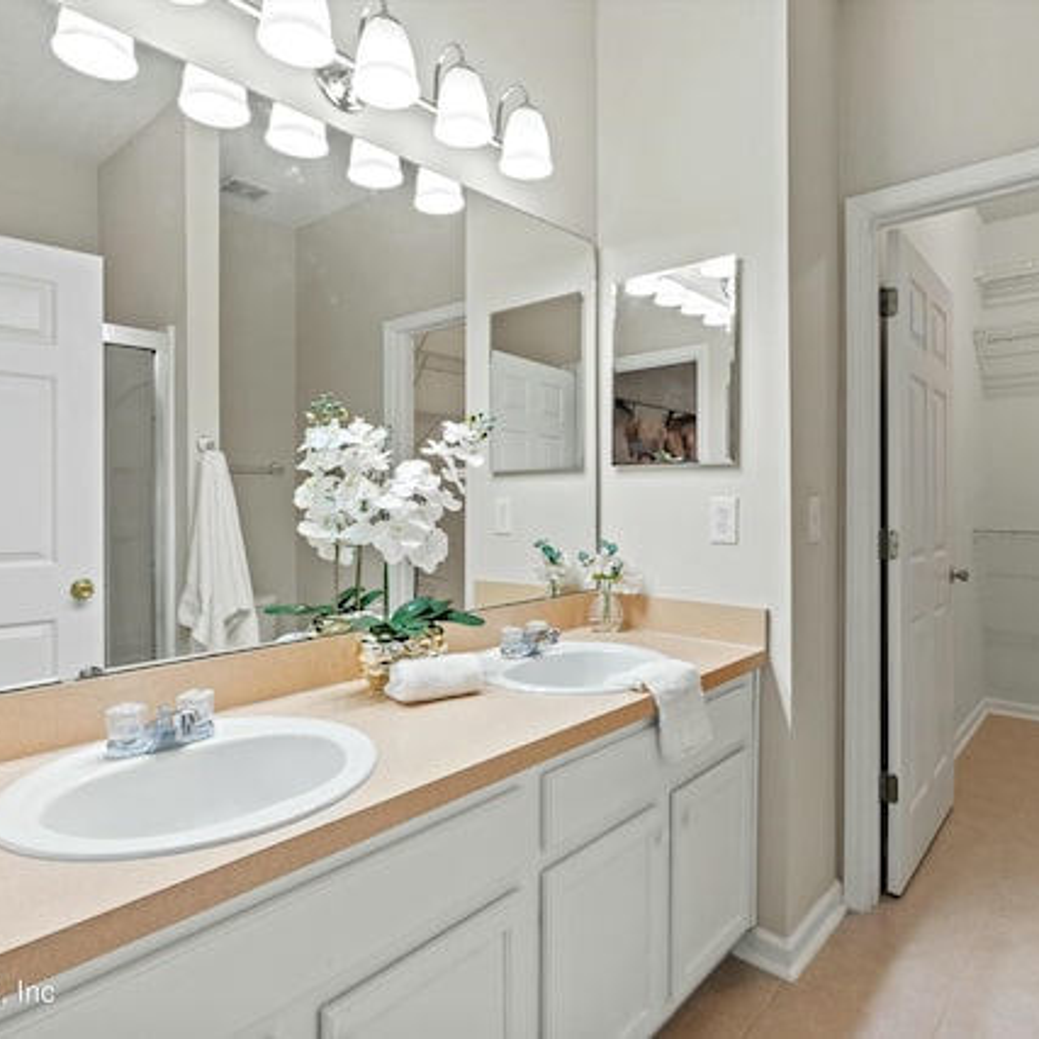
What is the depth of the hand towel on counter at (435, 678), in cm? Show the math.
Edge pixels: (384, 685), (486, 673)
Real size: about 19.5 cm
Apparent size = sqrt((486 - 384)^2 + (685 - 673)^2) = 103 px
Focal length: about 710 px
Distance = focal length * real size / apparent size = 710 * 19.5 / 103 = 134.4 cm
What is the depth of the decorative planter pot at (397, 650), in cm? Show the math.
Edge pixels: (358, 660), (447, 648)
Real size: about 17.4 cm
Apparent size = sqrt((447 - 358)^2 + (660 - 648)^2) = 90 px
Distance = focal length * real size / apparent size = 710 * 17.4 / 90 = 137.3 cm
